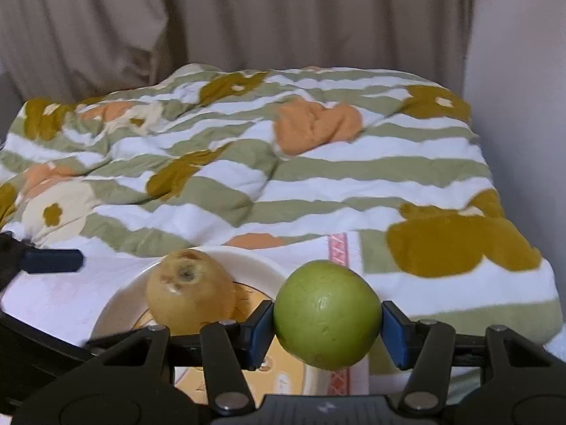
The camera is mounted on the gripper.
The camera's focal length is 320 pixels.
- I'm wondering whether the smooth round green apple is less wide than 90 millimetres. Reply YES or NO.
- YES
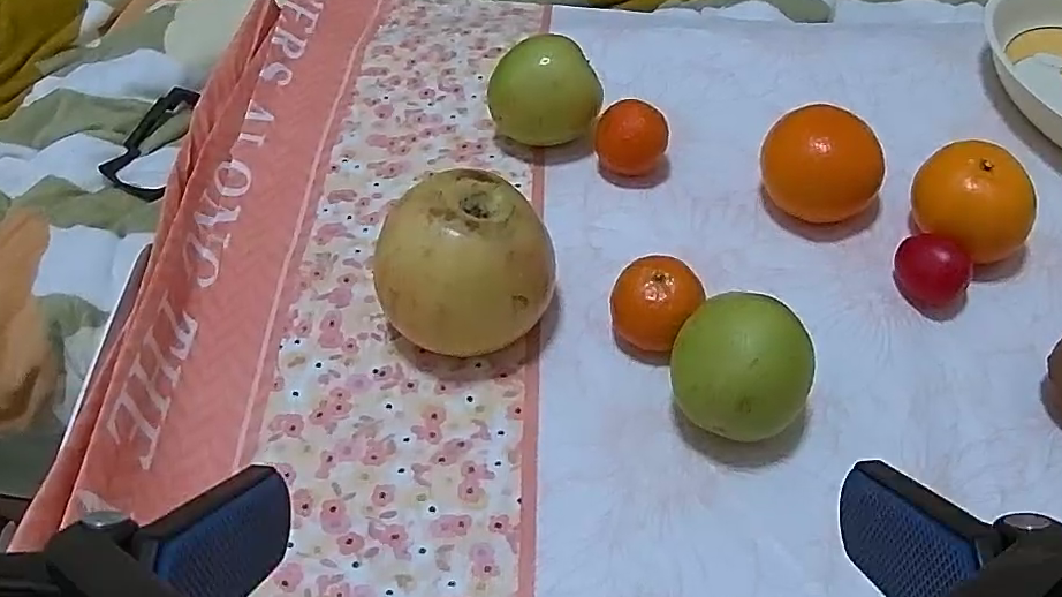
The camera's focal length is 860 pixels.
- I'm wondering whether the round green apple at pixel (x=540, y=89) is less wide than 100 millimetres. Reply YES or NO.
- YES
